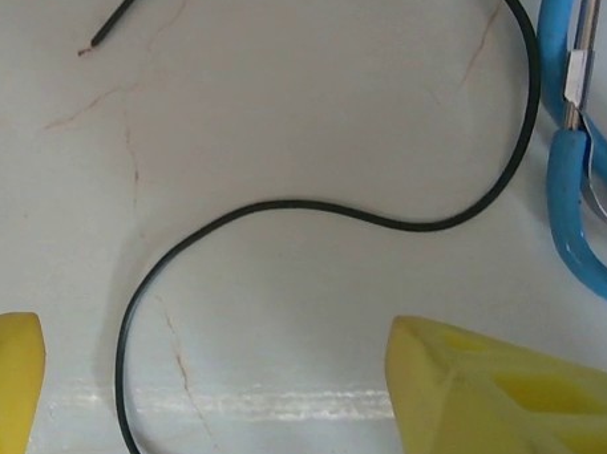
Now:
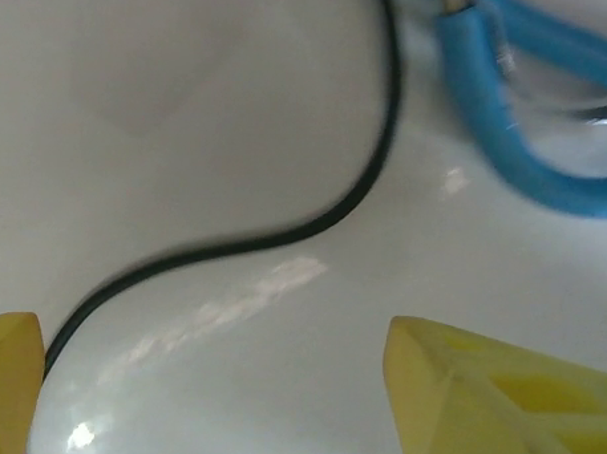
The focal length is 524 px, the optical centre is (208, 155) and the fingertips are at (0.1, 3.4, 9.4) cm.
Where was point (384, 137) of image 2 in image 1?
[490, 193]
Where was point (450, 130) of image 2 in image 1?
[537, 212]
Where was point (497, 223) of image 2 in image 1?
[541, 285]
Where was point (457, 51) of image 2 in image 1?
[562, 154]
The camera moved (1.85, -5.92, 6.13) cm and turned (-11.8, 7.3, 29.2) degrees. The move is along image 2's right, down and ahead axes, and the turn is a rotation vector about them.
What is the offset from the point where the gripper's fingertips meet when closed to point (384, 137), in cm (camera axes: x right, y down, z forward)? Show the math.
Same point in image 1: (490, 193)
Lens distortion: small
Without the rotation = (490, 193) rotated by (11.8, -7.3, -29.2) degrees = (376, -33)
Parallax in y = -33 - 137 = -170 px
Pixels from centre = -33 - 155 = -188 px
Depth = (focal length × move down - pixels from centre × move ahead) / parallax = (524 × (-5.92) - (-188) × 6.13) / (-170) = (-3102.08 - (-1152.44)) / (-170) = -1949.64 / (-170) = 11.5 cm
Right of the camera = (x - centre x) × depth / focal length = (384 - 208) × 11.5 / 524 = 3.9 cm
Down from the camera = (y - centre y) × depth / focal length = (137 - 155) × 11.5 / 524 = -0.4 cm
Offset = (right, down, depth) - fingertips = (3.9, -0.4, 11.5) - (0.1, 3.4, 9.4) = (3.8, -3.8, 2.1) cm
Between the fingers? no
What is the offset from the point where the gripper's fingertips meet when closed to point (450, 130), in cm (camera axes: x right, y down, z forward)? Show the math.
Same point in image 1: (537, 212)
Lens distortion: small
Without the rotation = (537, 212) rotated by (11.8, -7.3, -29.2) degrees = (421, -38)
Parallax in y = -38 - 130 = -168 px
Pixels from centre = -38 - 155 = -193 px
Depth = (focal length × move down - pixels from centre × move ahead) / parallax = (524 × (-5.92) - (-193) × 6.13) / (-168) = (-3102.08 - (-1183.09)) / (-168) = -1918.99 / (-168) = 11.4 cm
Right of the camera = (x - centre x) × depth / focal length = (450 - 208) × 11.4 / 524 = 5.3 cm
Down from the camera = (y - centre y) × depth / focal length = (130 - 155) × 11.4 / 524 = -0.5 cm
Offset = (right, down, depth) - fingertips = (5.3, -0.5, 11.4) - (0.1, 3.4, 9.4) = (5.2, -3.9, 2.0) cm
Between the fingers? no
